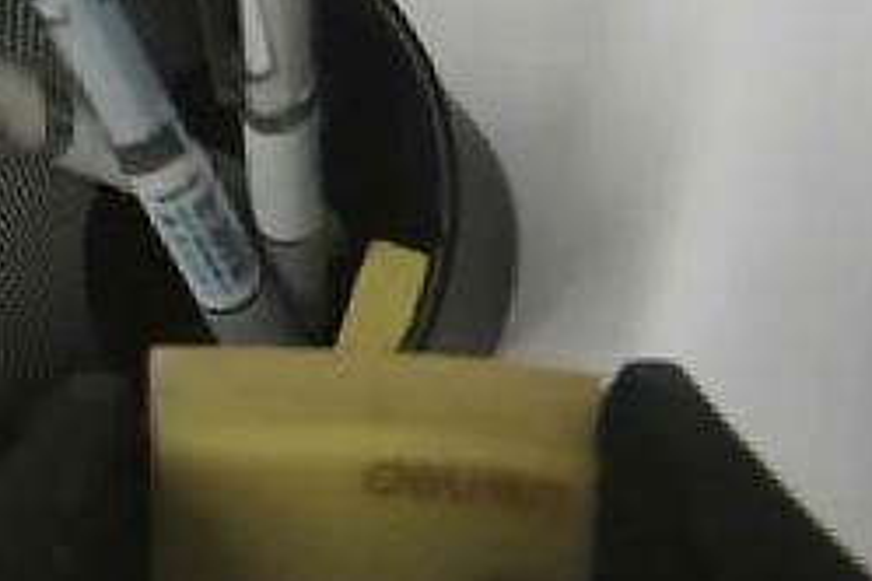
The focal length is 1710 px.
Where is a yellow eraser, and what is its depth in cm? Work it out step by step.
Location: (369, 516)
Endpoints: (150, 522), (588, 526)
Apparent size = sqrt((588 - 150)^2 + (526 - 522)^2) = 438 px
True size: about 2.8 cm
Distance from the camera = focal length * true size / apparent size = 1710 * 2.8 / 438 = 10.9 cm
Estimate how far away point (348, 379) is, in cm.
11.4
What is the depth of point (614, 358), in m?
0.29
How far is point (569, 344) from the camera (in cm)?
29.0
